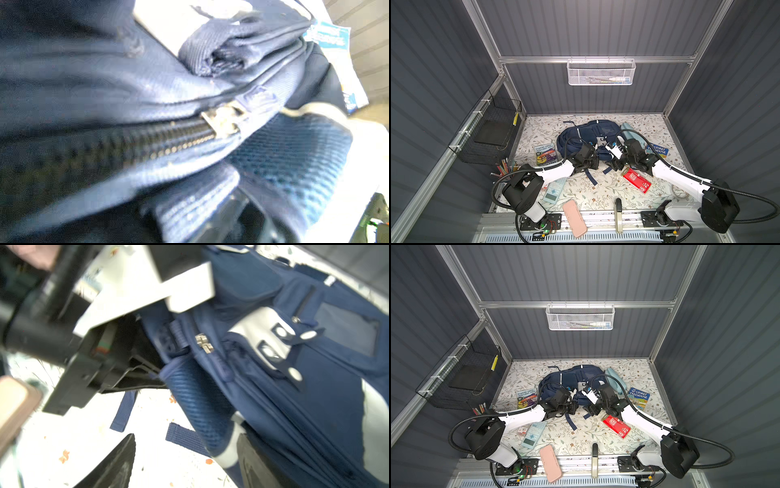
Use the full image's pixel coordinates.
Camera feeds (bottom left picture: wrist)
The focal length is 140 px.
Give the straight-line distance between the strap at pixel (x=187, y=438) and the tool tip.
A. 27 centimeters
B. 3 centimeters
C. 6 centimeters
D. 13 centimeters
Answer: D. 13 centimeters
